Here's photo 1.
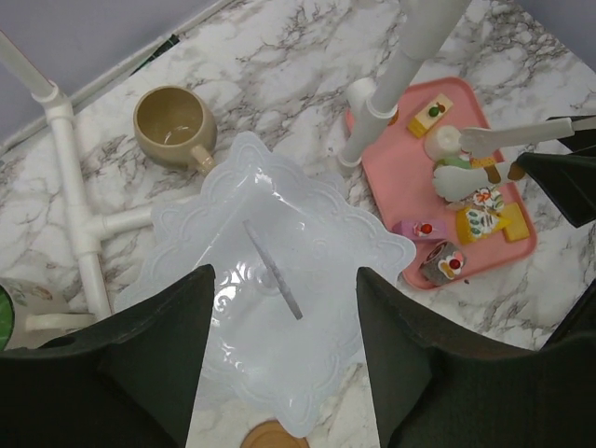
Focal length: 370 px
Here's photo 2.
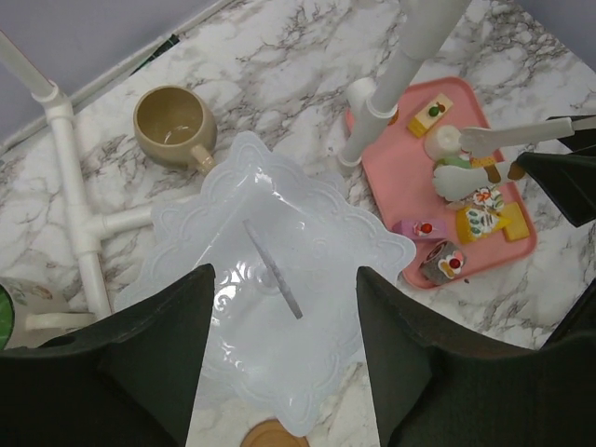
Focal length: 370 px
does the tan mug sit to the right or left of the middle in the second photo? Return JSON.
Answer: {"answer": "left"}
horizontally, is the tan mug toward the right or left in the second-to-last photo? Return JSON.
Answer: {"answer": "left"}
